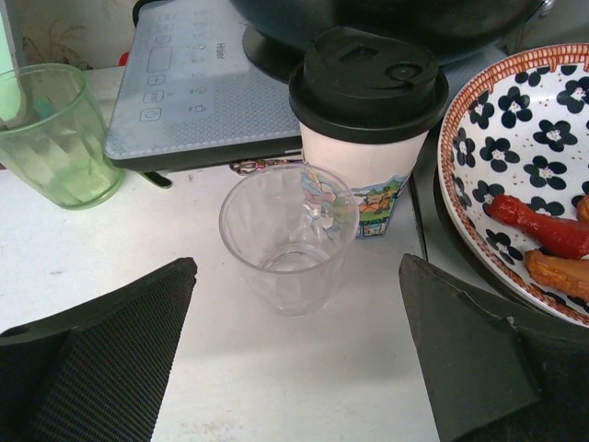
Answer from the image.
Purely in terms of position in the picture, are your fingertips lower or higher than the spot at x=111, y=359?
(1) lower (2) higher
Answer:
2
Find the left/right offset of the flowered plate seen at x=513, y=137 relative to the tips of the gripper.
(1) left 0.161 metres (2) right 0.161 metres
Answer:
2
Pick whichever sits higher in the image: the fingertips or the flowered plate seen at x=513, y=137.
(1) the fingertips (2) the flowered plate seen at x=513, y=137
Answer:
2
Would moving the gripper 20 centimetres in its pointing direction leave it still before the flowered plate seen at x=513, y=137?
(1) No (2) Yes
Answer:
1
